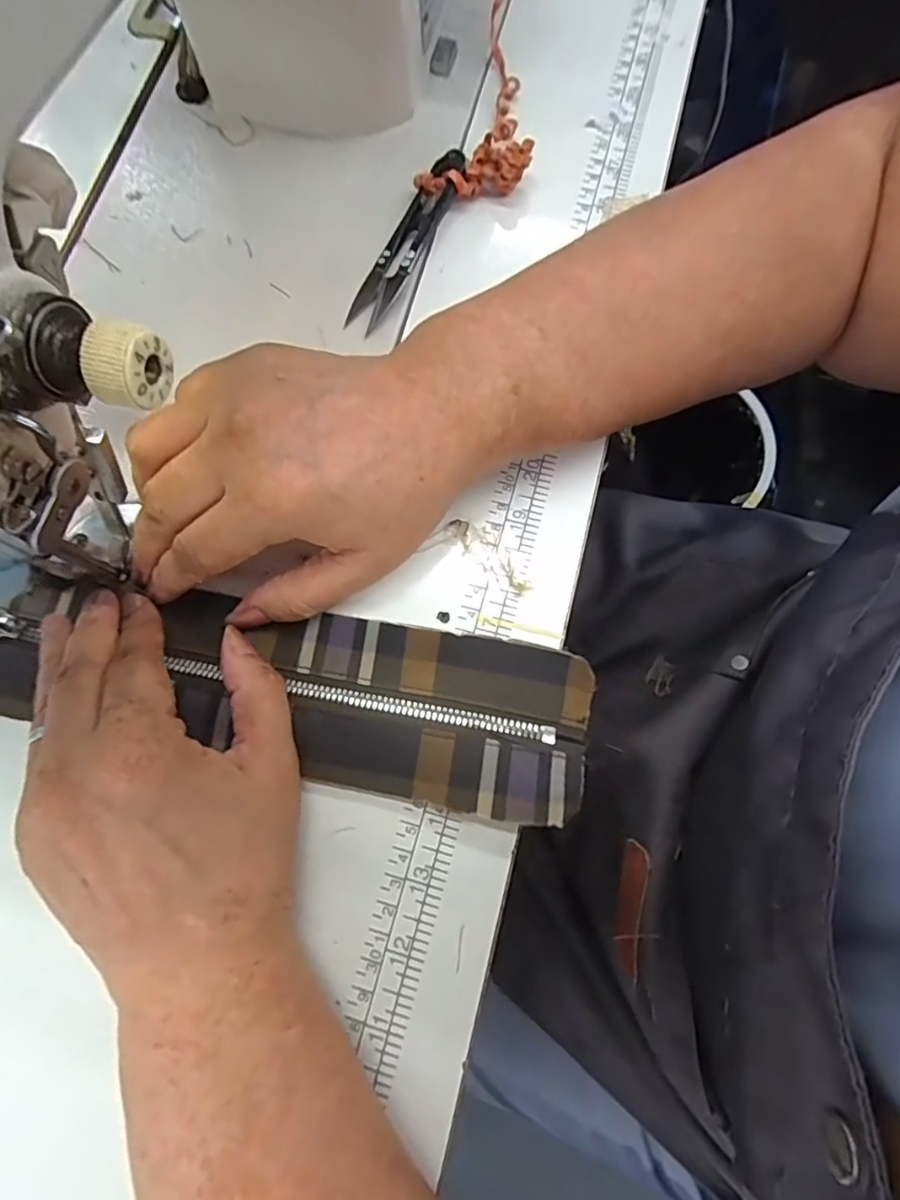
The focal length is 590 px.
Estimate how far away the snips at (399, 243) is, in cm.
28.9
